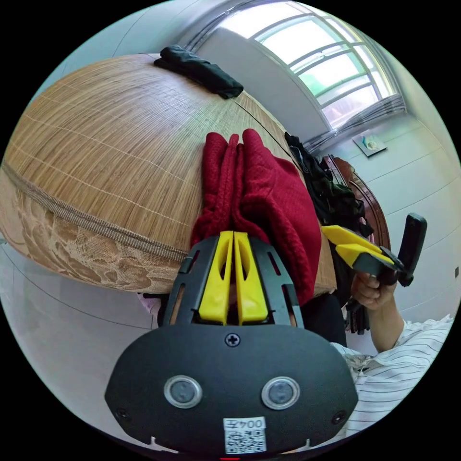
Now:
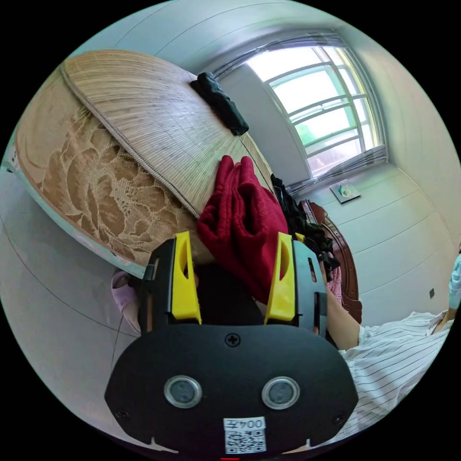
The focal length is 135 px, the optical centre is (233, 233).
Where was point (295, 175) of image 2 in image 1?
[312, 130]
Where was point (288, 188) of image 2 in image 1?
[307, 144]
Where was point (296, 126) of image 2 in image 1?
[300, 76]
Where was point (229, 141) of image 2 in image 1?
[218, 108]
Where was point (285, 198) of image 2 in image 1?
[305, 158]
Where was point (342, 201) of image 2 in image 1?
[368, 155]
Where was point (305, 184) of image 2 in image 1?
[325, 138]
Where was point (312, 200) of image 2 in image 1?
[336, 154]
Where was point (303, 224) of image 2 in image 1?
[330, 186]
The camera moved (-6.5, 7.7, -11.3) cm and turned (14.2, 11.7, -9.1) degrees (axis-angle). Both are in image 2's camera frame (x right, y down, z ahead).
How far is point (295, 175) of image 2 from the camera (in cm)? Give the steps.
Same point in image 1: (312, 130)
Lens distortion: too large to triangulate
Estimated depth: about 289.8 cm
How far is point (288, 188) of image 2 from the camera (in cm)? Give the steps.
Same point in image 1: (307, 144)
Lens distortion: too large to triangulate
Estimated depth: about 308.4 cm
